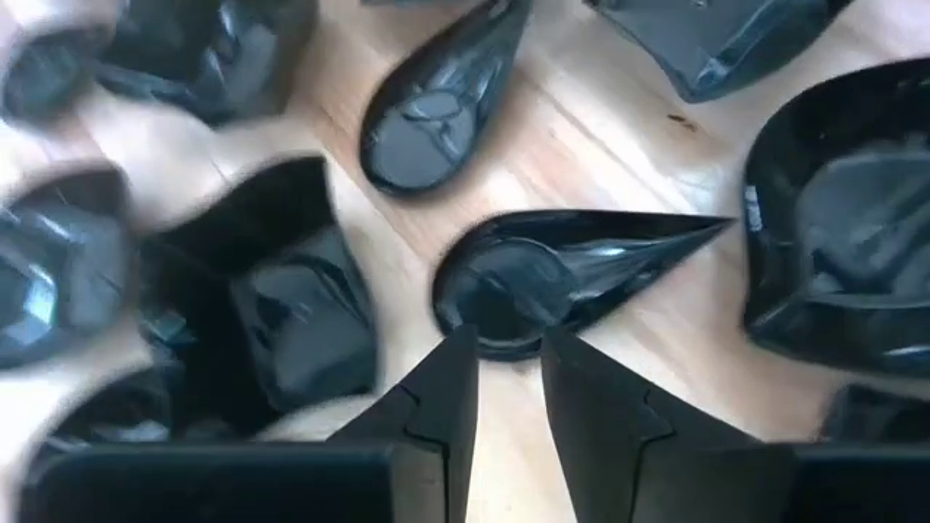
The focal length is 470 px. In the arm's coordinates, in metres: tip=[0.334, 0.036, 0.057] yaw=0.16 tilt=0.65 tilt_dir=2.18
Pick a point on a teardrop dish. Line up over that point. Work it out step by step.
Teardrop dish: pixel (560, 269)
Where the gripper would land: (547, 352)
Error right in the picture ≈ 0.006 m
Error up in the picture ≈ 0.027 m
Picture right, in the arm's axes = (cos(yaw), sin(yaw)) = (cos(0.16), sin(0.16)) = (0.987, 0.159)
Picture up, in the arm's axes = (-sin(yaw), cos(yaw)) = (-0.159, 0.987)
Move = error right · picture right + error up · picture up = 0.006 · (0.987, 0.159) + 0.027 · (-0.159, 0.987) = (0.002, 0.028) m
New position = tip + move = (0.334, 0.036) + (0.002, 0.028) = (0.336, 0.064) m
Distance to move = √(0.002² + 0.028²) = 0.028 m
Lined up before the move (within 0.02 m)? 0.028 ≥ 0.02, so no
